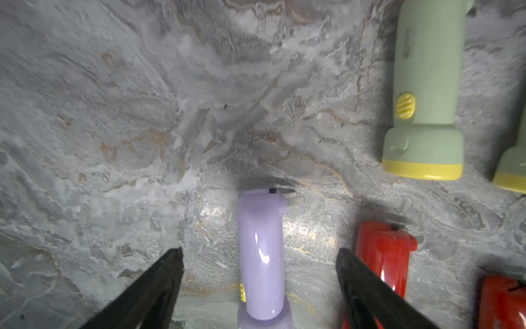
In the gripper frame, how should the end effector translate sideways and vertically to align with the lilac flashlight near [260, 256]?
right by 1 millimeter; down by 36 millimeters
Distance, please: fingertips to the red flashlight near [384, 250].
110 millimeters
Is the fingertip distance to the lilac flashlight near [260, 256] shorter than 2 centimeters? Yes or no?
no
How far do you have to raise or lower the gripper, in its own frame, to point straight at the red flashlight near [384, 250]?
down by 38 millimeters
